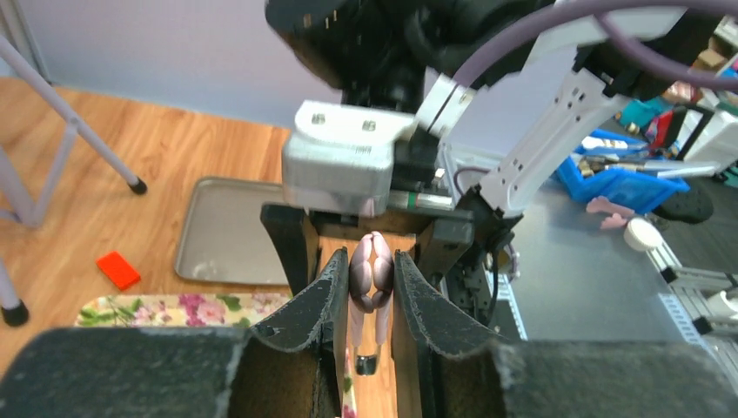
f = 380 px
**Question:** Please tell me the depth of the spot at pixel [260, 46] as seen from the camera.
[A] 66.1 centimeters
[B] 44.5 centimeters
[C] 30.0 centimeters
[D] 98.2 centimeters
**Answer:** [A] 66.1 centimeters

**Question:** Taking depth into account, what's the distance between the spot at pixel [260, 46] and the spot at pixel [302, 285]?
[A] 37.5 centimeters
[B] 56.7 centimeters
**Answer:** [B] 56.7 centimeters

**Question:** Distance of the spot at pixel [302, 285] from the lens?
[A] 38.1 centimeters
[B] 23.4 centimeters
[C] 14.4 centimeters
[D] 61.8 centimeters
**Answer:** [B] 23.4 centimeters

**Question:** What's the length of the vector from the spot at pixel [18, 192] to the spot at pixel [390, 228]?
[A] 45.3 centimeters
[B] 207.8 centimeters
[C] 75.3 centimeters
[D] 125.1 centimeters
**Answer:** [A] 45.3 centimeters

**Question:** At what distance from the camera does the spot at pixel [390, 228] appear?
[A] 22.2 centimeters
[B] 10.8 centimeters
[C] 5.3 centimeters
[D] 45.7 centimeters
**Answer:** [A] 22.2 centimeters

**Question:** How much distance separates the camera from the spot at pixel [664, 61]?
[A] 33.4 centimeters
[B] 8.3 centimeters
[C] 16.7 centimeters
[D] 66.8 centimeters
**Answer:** [A] 33.4 centimeters

